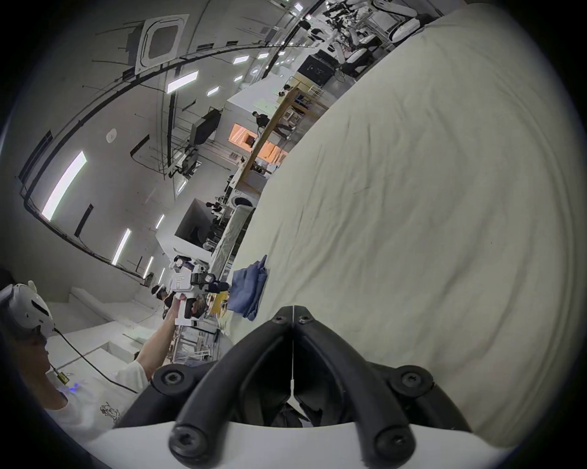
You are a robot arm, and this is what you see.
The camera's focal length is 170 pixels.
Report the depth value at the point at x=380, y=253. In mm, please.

183 mm

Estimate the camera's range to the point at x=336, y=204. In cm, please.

31.6 cm

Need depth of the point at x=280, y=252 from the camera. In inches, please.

17.8 in

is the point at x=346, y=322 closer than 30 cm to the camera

Yes

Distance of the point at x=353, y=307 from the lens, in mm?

182 mm

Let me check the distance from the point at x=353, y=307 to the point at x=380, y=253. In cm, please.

6.9 cm

